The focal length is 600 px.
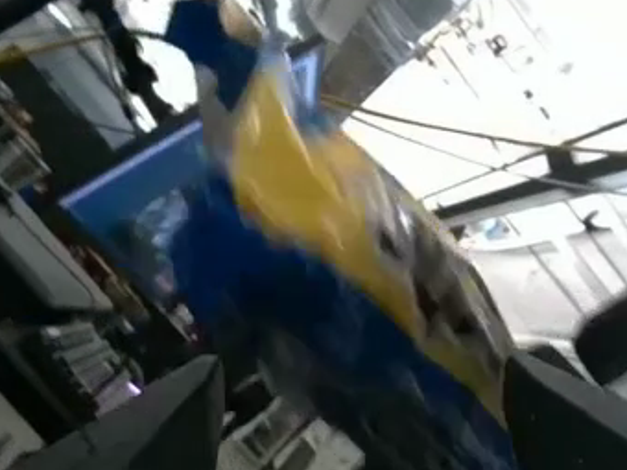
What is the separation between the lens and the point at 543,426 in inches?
3.53

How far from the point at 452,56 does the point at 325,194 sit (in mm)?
3216

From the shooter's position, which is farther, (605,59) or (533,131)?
(533,131)

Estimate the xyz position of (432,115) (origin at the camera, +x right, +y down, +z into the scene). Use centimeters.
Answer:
(66.3, -66.5, 339.7)

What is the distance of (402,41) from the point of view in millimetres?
2984

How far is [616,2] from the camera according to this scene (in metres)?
2.471

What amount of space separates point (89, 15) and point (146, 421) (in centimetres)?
104.9

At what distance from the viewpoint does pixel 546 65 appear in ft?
9.204

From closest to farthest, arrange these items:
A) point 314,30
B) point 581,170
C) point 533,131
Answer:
1. point 581,170
2. point 533,131
3. point 314,30

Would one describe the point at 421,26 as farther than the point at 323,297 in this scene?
Yes

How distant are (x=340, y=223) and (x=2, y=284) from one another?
0.830 meters

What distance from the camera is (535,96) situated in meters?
2.893

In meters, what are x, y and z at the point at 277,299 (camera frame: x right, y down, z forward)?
(-0.006, 0.011, 0.104)

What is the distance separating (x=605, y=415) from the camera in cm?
7.8

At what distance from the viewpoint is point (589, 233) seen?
329.2 centimetres

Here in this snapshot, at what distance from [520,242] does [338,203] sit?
3.924 meters

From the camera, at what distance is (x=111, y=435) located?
7.1 cm

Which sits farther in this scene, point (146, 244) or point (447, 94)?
point (447, 94)

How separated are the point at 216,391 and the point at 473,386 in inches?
1.94

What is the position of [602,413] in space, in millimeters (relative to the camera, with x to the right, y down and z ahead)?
(39, 24, 78)

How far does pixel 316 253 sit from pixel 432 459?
49 millimetres

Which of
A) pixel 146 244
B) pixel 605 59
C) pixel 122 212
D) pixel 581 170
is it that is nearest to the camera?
pixel 122 212

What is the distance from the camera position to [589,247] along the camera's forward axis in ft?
10.940
